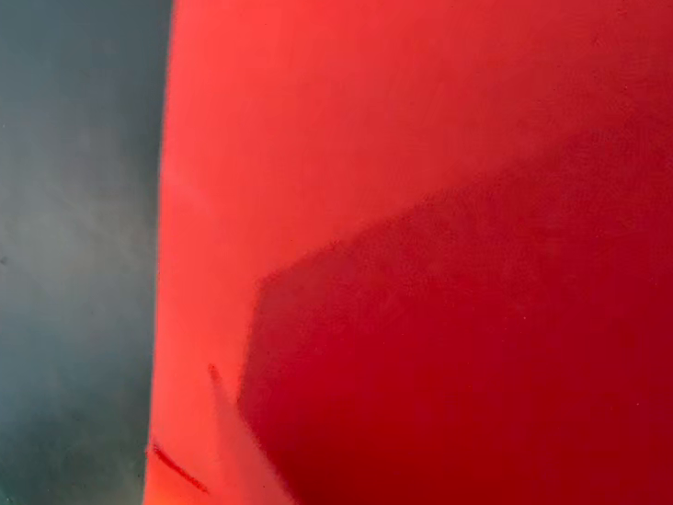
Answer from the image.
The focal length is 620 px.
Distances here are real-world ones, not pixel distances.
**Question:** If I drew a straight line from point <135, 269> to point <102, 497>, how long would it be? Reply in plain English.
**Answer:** It comes to 6.2 centimeters.

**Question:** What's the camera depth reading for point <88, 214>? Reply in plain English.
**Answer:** The camera is 7.7 centimeters from point <88, 214>.

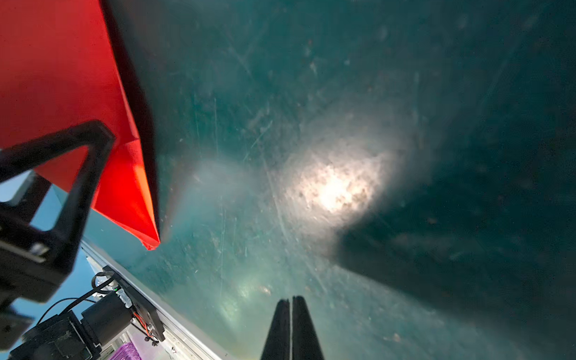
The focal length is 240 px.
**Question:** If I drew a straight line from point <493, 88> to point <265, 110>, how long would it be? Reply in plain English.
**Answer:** It comes to 6.9 centimeters.

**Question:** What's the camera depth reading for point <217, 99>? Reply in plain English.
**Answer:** The camera is 10.8 centimeters from point <217, 99>.

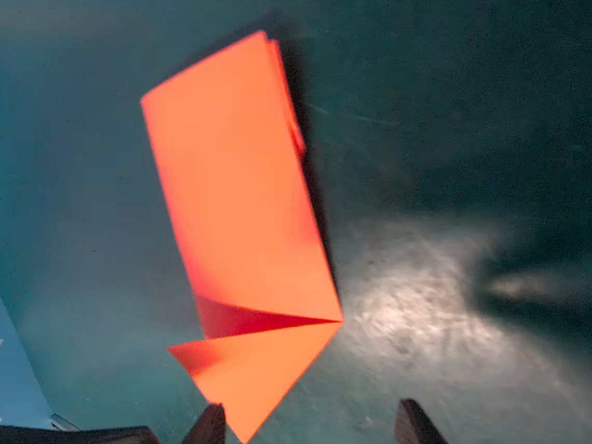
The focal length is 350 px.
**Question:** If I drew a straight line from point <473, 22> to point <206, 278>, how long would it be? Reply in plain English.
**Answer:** It comes to 14.7 centimeters.

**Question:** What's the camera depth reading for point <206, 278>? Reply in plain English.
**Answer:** The camera is 17.8 centimeters from point <206, 278>.

